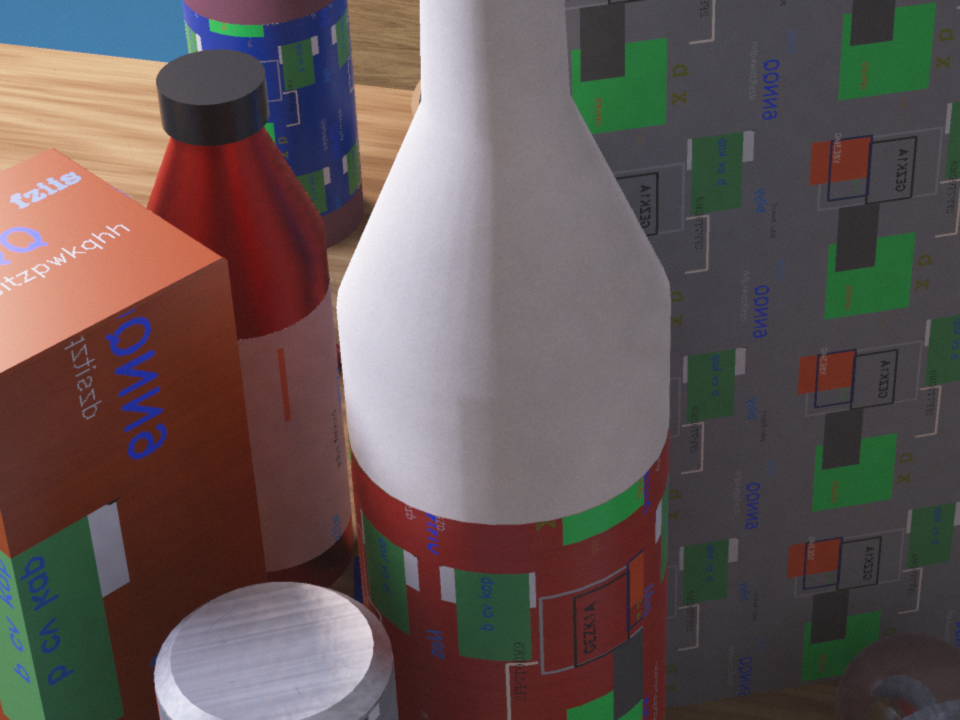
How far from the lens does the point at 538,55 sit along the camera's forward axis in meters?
0.480

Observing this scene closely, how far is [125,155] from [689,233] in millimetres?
409

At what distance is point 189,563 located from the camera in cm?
56.7

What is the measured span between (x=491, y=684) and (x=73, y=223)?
0.480 ft

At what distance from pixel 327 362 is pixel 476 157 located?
207 mm

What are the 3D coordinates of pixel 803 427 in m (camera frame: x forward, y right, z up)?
(0.627, 0.087, -0.018)

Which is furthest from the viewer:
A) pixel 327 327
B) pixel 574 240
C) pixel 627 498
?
pixel 327 327

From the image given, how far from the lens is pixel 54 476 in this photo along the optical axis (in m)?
0.522

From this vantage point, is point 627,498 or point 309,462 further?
point 309,462

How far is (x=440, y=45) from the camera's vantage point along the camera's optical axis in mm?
480

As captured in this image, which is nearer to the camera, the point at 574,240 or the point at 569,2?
the point at 574,240

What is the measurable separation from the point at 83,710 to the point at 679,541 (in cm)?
17.4

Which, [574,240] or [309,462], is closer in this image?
[574,240]

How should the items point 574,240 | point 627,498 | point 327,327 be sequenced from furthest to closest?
point 327,327 > point 627,498 > point 574,240

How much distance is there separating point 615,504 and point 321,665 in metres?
0.076

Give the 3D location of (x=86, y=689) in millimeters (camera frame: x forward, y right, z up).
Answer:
(561, -95, -79)

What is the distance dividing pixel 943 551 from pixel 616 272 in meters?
0.203

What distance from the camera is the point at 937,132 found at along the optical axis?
1.894 feet

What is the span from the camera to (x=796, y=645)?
0.676m

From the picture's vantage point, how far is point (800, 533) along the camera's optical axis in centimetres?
65.0

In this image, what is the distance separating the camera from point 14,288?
52.4 centimetres

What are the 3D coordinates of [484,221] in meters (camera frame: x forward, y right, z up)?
(0.492, 0.001, 0.029)

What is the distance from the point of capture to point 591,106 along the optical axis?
55.3 centimetres
